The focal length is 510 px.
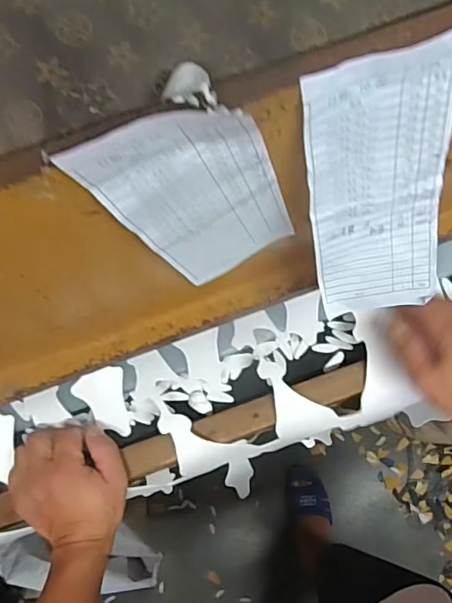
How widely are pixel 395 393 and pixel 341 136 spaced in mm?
338

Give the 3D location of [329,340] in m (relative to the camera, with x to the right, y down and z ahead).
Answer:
(0.117, 0.045, 0.569)

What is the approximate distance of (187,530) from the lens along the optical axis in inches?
53.36

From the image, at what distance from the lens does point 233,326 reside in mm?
555

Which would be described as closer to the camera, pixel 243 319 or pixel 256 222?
pixel 256 222

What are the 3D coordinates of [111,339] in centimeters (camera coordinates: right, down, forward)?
(-10.9, 4.0, 51.9)

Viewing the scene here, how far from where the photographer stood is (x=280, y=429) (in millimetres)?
539

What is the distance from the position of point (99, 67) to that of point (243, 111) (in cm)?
8.9

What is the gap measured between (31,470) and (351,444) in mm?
1034

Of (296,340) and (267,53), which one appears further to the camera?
(296,340)

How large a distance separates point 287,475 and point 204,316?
972 millimetres

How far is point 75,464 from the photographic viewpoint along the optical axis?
1.642 feet

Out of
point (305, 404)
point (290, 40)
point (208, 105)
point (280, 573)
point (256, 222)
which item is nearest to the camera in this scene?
point (208, 105)

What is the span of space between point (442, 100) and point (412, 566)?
1327 millimetres

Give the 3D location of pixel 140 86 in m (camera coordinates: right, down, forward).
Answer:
(-0.044, -0.115, 0.316)

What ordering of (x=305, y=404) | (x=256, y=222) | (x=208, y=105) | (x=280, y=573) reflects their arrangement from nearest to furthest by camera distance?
(x=208, y=105) < (x=256, y=222) < (x=305, y=404) < (x=280, y=573)

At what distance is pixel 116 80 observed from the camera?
12.47 inches

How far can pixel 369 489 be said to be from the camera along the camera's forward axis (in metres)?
1.332

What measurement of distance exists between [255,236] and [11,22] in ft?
0.637

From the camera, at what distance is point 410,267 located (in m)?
0.403

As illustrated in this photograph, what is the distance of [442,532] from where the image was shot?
1.271 m

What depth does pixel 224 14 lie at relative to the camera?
318 millimetres

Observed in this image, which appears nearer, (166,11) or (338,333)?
(166,11)
